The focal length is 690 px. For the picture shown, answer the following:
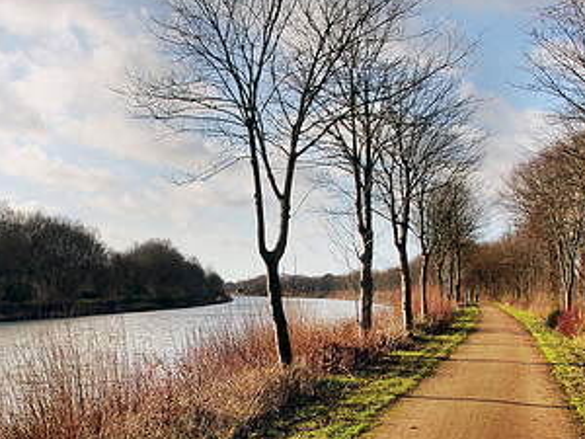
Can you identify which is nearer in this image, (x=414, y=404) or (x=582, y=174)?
(x=414, y=404)

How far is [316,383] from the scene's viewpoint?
489 inches

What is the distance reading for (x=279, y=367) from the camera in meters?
11.9

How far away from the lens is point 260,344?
14.7m

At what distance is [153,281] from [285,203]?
5942 centimetres

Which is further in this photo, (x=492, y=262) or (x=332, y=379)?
(x=492, y=262)

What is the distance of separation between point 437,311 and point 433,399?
20.2 m

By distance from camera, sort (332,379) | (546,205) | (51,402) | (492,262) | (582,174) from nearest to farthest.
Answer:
1. (51,402)
2. (332,379)
3. (582,174)
4. (546,205)
5. (492,262)

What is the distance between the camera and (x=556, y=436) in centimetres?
843

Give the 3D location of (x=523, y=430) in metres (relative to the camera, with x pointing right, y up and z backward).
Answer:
(2.83, -2.63, -8.74)

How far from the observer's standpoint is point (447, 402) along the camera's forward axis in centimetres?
1067

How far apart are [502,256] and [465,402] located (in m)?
54.6

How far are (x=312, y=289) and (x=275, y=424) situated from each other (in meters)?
11.5

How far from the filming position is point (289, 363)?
41.7 feet

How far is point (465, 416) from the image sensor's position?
957 centimetres

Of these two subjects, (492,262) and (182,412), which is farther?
(492,262)

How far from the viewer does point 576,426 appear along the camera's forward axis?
9.00 meters

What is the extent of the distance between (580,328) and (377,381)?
11.9 m

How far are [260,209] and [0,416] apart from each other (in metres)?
6.61

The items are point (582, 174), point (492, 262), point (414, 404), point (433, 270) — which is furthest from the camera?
point (492, 262)

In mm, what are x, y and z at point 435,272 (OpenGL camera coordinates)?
(8515, -3309, -42941)

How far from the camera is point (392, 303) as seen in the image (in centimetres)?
3029

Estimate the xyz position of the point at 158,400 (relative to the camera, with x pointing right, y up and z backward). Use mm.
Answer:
(-2101, -2855, -10406)
